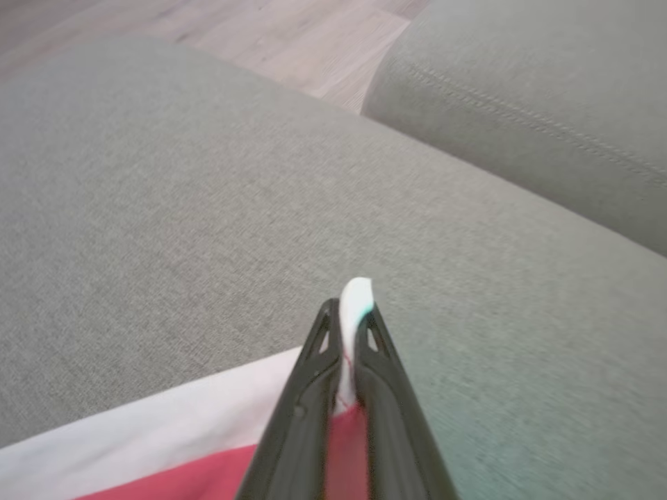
(1) the depth at the point at 260,53?
Solution: In camera coordinates, the point at 260,53 has a depth of 1078 mm.
(2) how far between the point at 260,53 and the point at 570,23
Solution: The distance from the point at 260,53 to the point at 570,23 is 933 mm.
(3) The point at 248,303 nearer to the lens than the point at 570,23? Return a boolean.
Solution: True
(4) Give me the depth of the point at 502,144.
Solution: The point at 502,144 appears at a camera distance of 341 mm.
(5) Out of the point at 664,39 and the point at 308,249, which is closer in?
Solution: The point at 664,39 and the point at 308,249 differ in depth, and the closer of them is the point at 308,249.
(6) Give me the range from the camera to the point at 635,409.
Solution: The depth of the point at 635,409 is 133 mm.
(7) Could you tell me how far apart the point at 502,144 and the point at 248,303 really are?
Solution: From the point at 502,144 to the point at 248,303 it is 298 mm.
